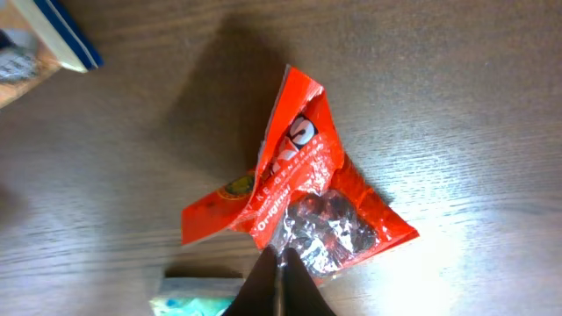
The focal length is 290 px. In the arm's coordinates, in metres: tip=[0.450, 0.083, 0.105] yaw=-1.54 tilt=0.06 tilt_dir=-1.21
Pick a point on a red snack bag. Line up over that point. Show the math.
Red snack bag: at (303, 203)
Going straight down, the gripper lands at: (272, 178)
Gap right in the image ≈ 0.018 m
Gap up in the image ≈ -0.023 m
Image right, in the arm's axes = (cos(yaw), sin(yaw)) = (cos(-1.54), sin(-1.54)) = (0.031, -1.000)
Image up, in the arm's axes = (-sin(yaw), cos(yaw)) = (1.000, 0.031)
Move = gap right * image right + gap up * image up = 0.018 * (0.031, -1.000) + (-0.023) * (1.000, 0.031) = (-0.022, -0.019) m
Goal = tip + move = (0.450, 0.083) + (-0.022, -0.019) = (0.428, 0.064) m
Distance to move = sqrt((-0.022)^2 + (-0.019)^2) = 0.029 m
Lined up before moving (within 0.02 m)? 0.029 >= 0.02, so no
